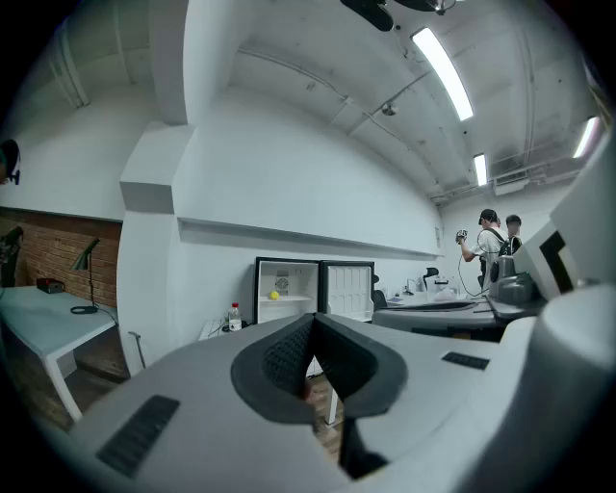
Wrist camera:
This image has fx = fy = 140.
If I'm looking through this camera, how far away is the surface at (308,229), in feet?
I'd estimate 3.9 feet.
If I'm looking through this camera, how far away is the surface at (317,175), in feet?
I'd estimate 4.3 feet.
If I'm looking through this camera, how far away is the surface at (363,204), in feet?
I'd estimate 5.2 feet.
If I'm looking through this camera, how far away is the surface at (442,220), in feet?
I'd estimate 11.4 feet.
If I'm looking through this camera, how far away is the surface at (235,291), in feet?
I'd estimate 3.3 feet.
